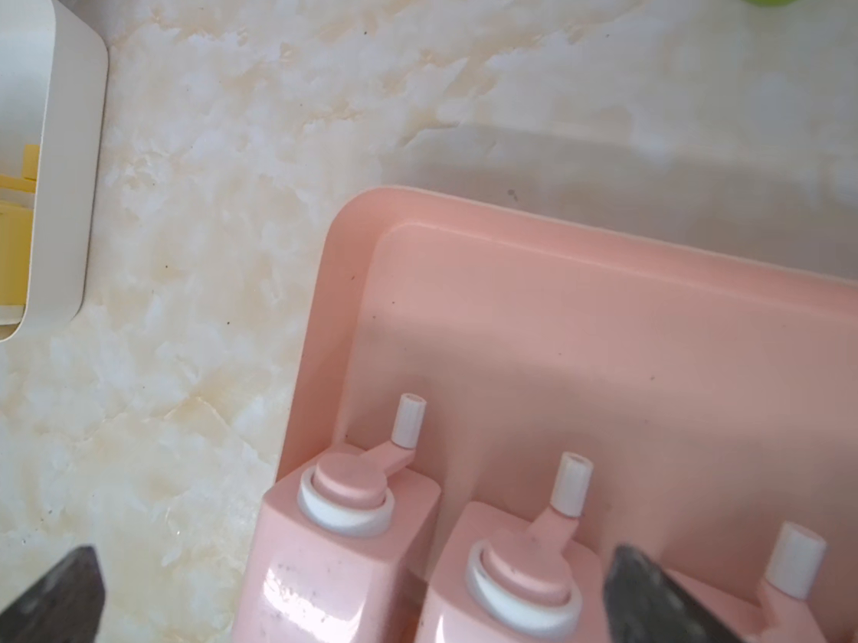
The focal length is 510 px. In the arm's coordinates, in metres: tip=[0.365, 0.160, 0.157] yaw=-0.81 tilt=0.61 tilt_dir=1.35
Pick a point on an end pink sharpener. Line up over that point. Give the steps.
End pink sharpener: pixel (346, 518)
Where the gripper would land: (473, 426)
Gap right in the image ≈ -0.031 m
Gap up in the image ≈ -0.018 m
Image right, in the arm's axes = (cos(yaw), sin(yaw)) = (cos(-0.81), sin(-0.81)) = (0.689, -0.724)
Image up, in the arm's axes = (-sin(yaw), cos(yaw)) = (0.724, 0.689)
Move = gap right × image right + gap up × image up = -0.031 × (0.689, -0.724) + (-0.018) × (0.724, 0.689) = (-0.034, 0.010) m
Target = tip + move = (0.365, 0.160) + (-0.034, 0.010) = (0.331, 0.170) m
Distance to move = √((-0.034)² + 0.010²) = 0.035 m
Lined up before the move (within 0.02 m)? 0.035 ≥ 0.02, so no
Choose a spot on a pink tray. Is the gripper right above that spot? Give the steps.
Pink tray: pixel (760, 394)
Where the gripper would land: (473, 426)
Gap right in the image ≈ 0.104 m
Gap up in the image ≈ 0.020 m
Image right, in the arm's axes = (cos(yaw), sin(yaw)) = (cos(-0.81), sin(-0.81)) = (0.689, -0.724)
Image up, in the arm's axes = (-sin(yaw), cos(yaw)) = (0.724, 0.689)
Move = gap right × image right + gap up × image up = 0.104 × (0.689, -0.724) + 0.020 × (0.724, 0.689) = (0.086, -0.062) m
Target = tip + move = (0.365, 0.160) + (0.086, -0.062) = (0.451, 0.098) m
Distance to move = √(0.086² + (-0.062)²) = 0.106 m
Lined up (within 0.02 m)? 0.106 ≥ 0.02, so no
